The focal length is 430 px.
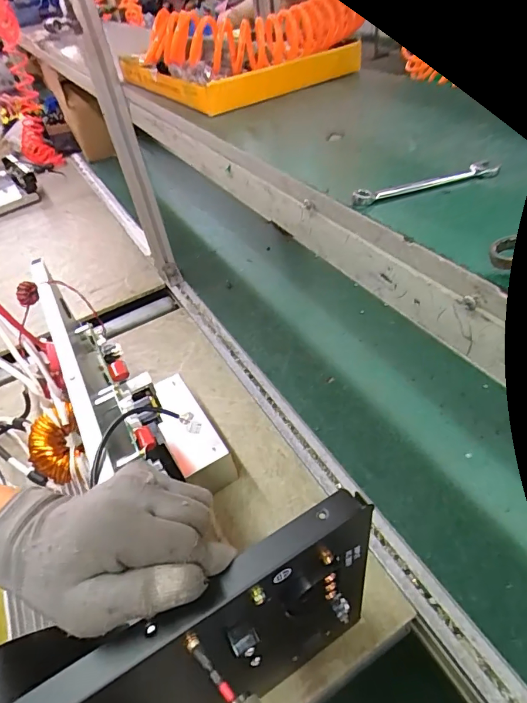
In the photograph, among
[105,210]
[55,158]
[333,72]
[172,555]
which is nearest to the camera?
[172,555]

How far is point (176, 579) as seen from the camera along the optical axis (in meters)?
0.233

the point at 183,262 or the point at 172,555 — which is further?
the point at 183,262

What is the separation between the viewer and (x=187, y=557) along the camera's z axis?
24.2 cm

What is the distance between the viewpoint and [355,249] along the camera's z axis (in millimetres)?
358

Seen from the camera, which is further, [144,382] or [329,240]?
[144,382]

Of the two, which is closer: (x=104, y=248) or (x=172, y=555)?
(x=172, y=555)

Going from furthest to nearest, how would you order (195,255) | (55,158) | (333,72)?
1. (55,158)
2. (195,255)
3. (333,72)

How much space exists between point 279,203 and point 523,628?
1.715 feet

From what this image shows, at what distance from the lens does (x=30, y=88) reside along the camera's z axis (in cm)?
207.5

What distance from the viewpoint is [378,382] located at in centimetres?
74.4

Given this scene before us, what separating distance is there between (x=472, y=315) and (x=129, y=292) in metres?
0.905

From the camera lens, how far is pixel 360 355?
2.599ft

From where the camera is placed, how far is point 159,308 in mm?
1004

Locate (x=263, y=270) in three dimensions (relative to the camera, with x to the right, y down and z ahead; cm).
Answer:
(-0.1, -20.6, 109.4)

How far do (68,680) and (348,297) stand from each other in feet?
2.690

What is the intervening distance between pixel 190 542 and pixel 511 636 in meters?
0.424

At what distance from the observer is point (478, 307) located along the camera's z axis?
0.881 feet

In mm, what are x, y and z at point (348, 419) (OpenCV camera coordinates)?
(136, 110, 688)

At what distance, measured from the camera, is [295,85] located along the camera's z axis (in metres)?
0.649

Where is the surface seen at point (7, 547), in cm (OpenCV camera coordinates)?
(-15.1, 11.6, 25.4)

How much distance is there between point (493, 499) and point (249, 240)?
0.848 m

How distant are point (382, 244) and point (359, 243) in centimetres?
2.6
